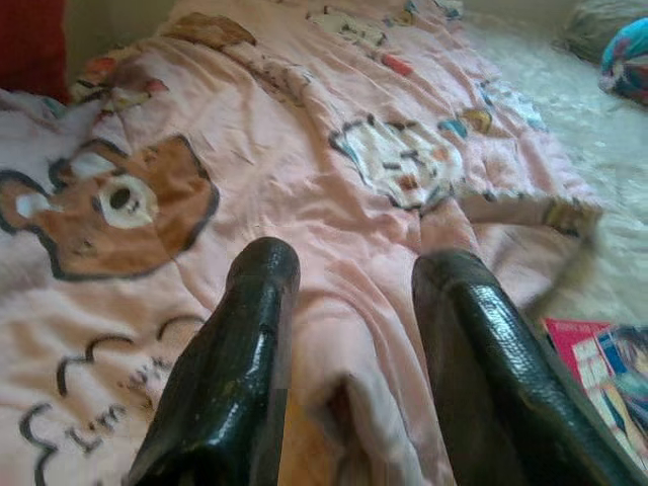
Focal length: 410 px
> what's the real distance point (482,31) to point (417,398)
1127 millimeters
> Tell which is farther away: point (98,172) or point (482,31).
point (482,31)
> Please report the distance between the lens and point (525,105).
741 millimeters
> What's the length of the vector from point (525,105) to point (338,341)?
721 millimeters
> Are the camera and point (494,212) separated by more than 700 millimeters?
no
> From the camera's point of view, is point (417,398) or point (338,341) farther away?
point (417,398)
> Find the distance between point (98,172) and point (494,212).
384 millimeters
